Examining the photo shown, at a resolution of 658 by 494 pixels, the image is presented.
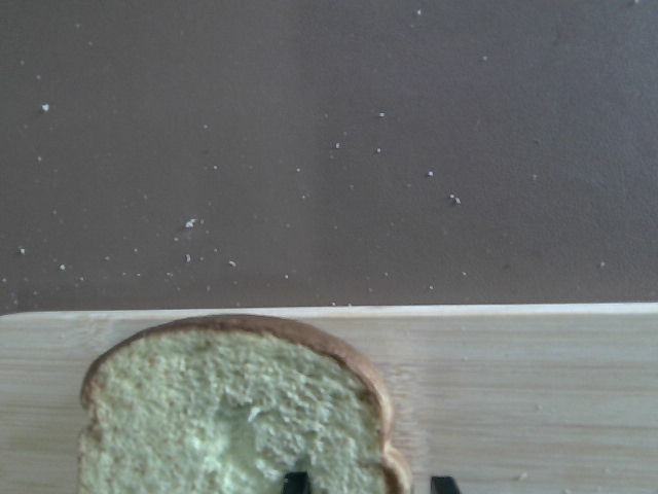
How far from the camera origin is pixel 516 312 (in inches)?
6.06

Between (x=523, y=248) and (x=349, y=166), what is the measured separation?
69 mm

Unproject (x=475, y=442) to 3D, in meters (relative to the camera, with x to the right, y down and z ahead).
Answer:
(0.047, 0.064, 0.155)

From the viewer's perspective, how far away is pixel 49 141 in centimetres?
20.4

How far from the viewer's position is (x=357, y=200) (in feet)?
0.582

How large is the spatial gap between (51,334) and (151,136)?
88mm

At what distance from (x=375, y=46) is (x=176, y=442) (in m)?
0.155

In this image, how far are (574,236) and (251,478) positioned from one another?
0.442 ft

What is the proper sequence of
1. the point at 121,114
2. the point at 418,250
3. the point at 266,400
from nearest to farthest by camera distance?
the point at 266,400 < the point at 418,250 < the point at 121,114

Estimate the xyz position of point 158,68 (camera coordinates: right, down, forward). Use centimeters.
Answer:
(-7.0, -7.2, 19.3)

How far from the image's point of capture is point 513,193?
0.546 feet

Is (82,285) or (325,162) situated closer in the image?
(325,162)

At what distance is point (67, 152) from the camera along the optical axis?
20.2 cm

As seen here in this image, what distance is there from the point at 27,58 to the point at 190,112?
3.24 inches

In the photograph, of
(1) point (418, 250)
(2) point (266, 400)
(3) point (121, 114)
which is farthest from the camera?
(3) point (121, 114)

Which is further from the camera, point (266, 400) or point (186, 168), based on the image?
point (186, 168)

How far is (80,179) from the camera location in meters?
0.201

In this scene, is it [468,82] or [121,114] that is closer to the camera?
[468,82]

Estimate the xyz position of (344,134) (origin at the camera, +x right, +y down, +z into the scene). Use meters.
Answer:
(0.005, -0.042, 0.178)

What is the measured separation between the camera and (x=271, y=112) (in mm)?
184

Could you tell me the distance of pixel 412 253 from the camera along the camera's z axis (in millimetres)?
173

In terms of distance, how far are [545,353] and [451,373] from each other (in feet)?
0.098

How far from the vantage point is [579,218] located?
0.531ft
